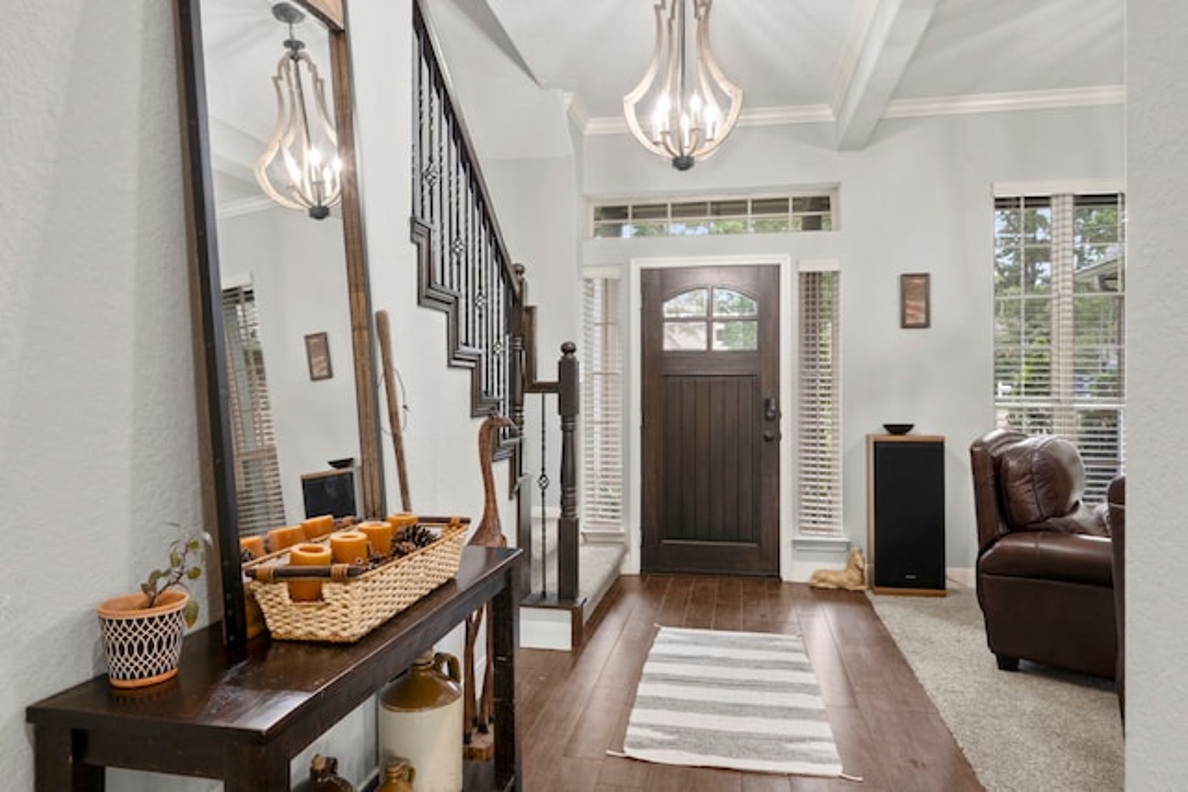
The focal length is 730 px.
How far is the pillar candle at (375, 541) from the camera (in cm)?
149.2
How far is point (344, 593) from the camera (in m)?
1.217
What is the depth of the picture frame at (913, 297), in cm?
456.6
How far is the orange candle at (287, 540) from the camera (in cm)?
146.5
